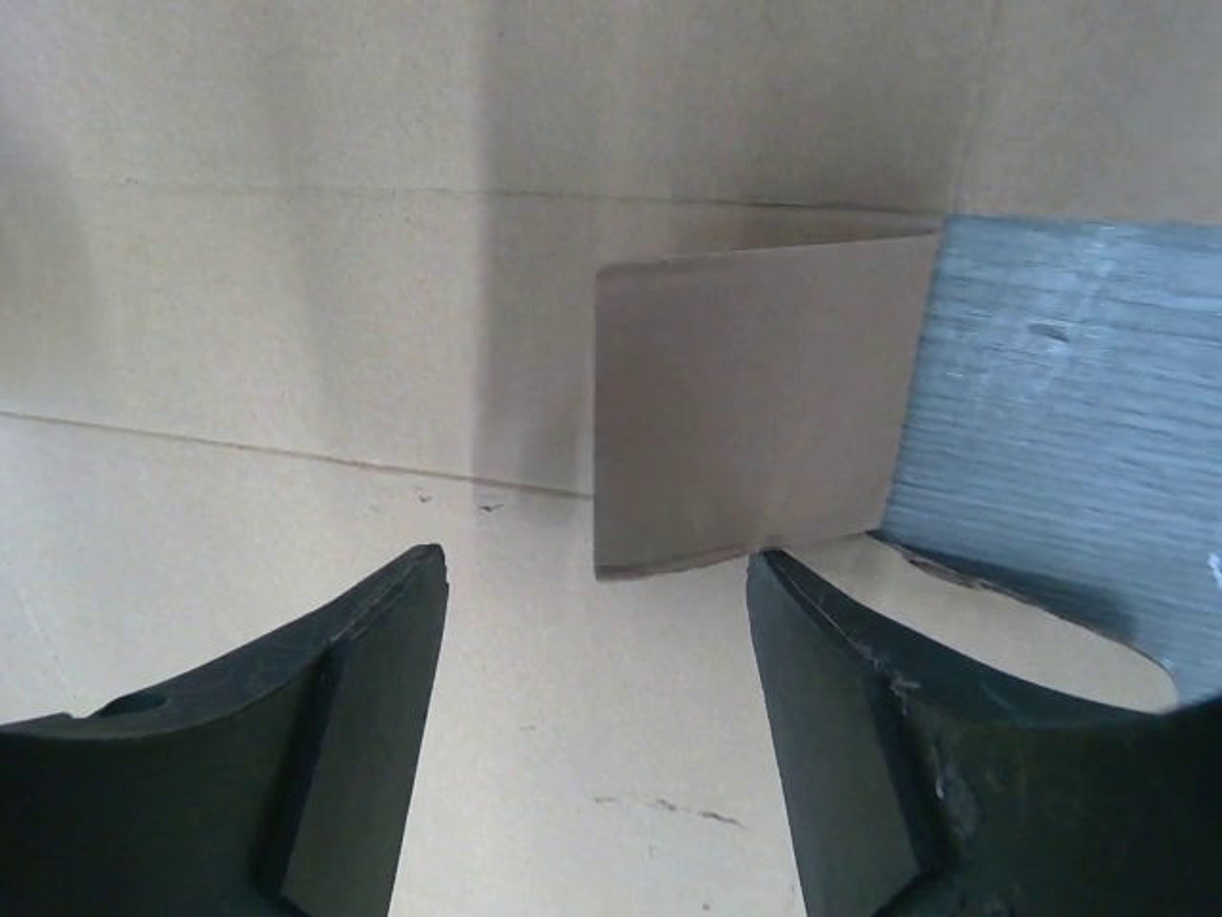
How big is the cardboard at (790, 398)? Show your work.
Physical span ≈ 5.4 cm
Edges: (596, 398), (905, 398)
Span in the image = 905 − 596 = 309 px
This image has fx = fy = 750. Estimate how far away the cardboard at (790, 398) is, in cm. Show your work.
Depth = focal length × physical span ÷ span in the image = 750 × 5.4 ÷ 309 = 13.1 cm
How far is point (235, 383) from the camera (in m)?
0.18
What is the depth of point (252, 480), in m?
0.19
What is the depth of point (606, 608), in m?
0.18
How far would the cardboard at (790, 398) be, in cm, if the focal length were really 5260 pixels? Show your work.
Depth = focal length × physical span ÷ span in the image = 5260 × 5.4 ÷ 309 = 91.9 cm
